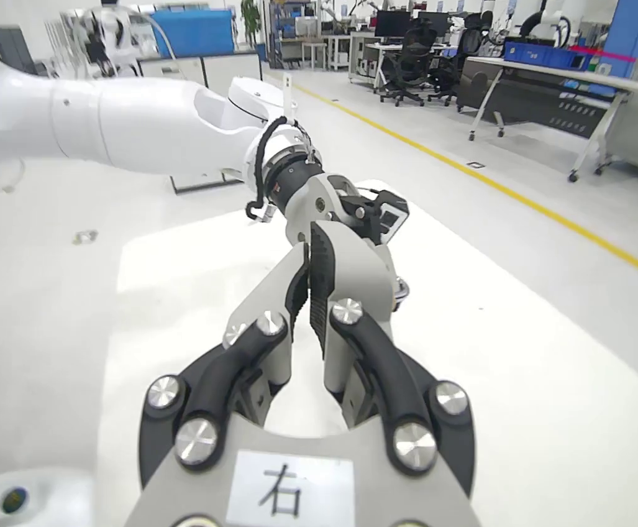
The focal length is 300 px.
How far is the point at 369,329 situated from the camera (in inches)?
3.41

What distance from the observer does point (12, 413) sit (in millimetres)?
886

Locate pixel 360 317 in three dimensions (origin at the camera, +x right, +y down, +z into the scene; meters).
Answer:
(0.013, 0.016, 0.090)

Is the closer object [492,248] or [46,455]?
[46,455]

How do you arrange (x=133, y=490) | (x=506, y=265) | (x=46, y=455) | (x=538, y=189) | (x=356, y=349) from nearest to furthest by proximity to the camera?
(x=356, y=349) → (x=133, y=490) → (x=46, y=455) → (x=506, y=265) → (x=538, y=189)

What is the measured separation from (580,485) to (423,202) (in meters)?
1.89

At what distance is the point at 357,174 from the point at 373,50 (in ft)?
10.74

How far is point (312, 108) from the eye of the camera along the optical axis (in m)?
3.94

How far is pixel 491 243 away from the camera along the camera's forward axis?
166.3 cm

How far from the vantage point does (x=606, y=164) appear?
2297mm

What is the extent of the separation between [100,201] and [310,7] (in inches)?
209.88

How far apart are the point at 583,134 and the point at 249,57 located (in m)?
2.46

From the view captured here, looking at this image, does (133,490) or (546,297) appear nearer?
(133,490)

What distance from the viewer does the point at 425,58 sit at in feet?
12.63

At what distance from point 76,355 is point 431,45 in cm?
485.8

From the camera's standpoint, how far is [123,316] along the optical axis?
0.43 m

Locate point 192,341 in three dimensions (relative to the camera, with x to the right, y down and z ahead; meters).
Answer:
(-0.171, 0.108, 0.399)

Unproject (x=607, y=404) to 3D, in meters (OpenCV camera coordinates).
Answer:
(0.313, 0.153, 0.328)

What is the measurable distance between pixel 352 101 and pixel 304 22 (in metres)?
2.37

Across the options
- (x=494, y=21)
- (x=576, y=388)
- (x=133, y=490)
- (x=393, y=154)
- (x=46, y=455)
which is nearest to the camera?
(x=133, y=490)

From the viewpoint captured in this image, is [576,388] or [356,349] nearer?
[356,349]

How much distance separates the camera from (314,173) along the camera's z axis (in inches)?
10.29

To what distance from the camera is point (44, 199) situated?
212.8cm
